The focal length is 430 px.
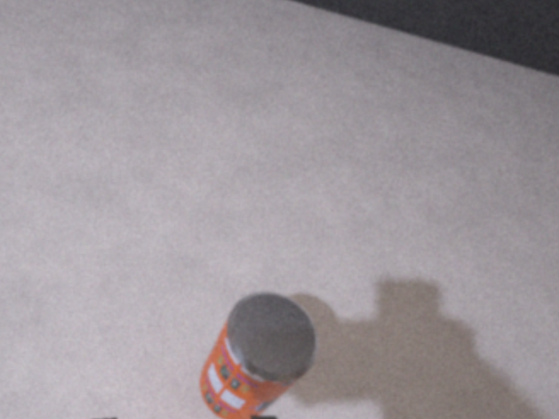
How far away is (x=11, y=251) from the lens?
0.39m

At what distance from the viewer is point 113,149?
0.51 meters

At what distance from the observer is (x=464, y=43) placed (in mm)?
971

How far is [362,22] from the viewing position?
0.93 m

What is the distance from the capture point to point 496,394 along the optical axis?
0.46m

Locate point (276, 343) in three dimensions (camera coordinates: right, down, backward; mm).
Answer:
(-3, 90, -287)

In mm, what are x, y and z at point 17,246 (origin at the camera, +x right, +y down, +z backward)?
(-261, 36, -394)

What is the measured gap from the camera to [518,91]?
0.93 metres

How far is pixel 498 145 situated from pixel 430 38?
0.32m

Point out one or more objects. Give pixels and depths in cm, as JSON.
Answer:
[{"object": "can", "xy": [258, 356], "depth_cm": 27.7}]

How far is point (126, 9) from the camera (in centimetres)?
72.0

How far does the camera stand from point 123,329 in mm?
378

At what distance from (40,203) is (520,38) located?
96.0cm
